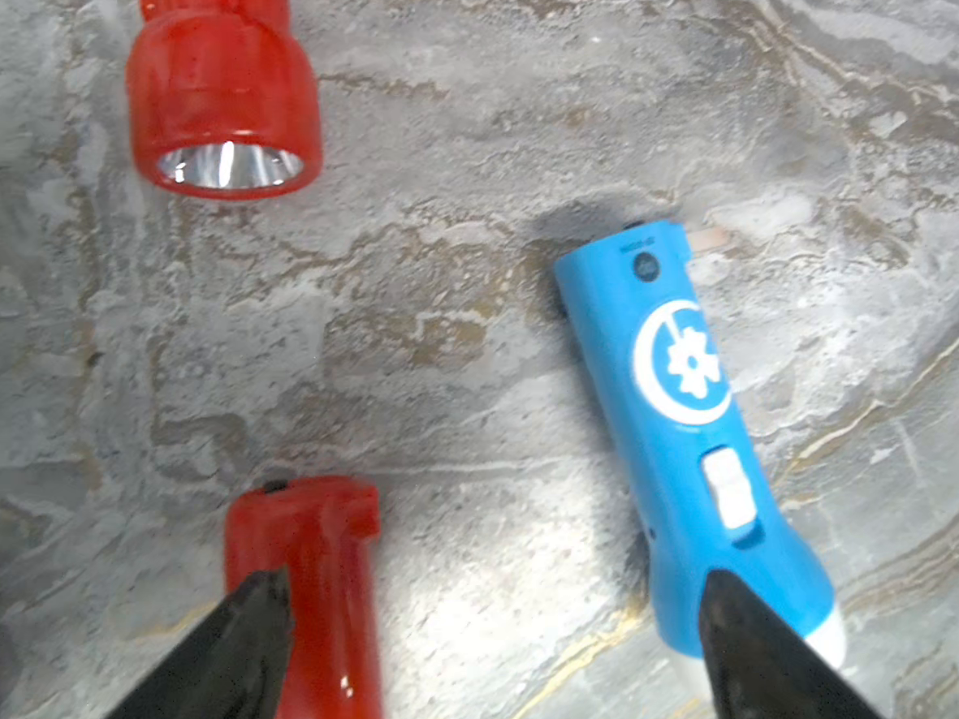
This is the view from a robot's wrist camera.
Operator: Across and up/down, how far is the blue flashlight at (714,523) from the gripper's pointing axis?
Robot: Go 0.056m to the right and 0.024m down.
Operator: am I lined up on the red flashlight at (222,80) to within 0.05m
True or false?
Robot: False
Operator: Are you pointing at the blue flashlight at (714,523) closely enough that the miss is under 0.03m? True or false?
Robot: False
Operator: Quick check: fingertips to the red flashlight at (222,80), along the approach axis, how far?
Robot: 0.072m in the pointing direction.
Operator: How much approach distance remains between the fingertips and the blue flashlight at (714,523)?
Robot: About 0.037m along the axis.
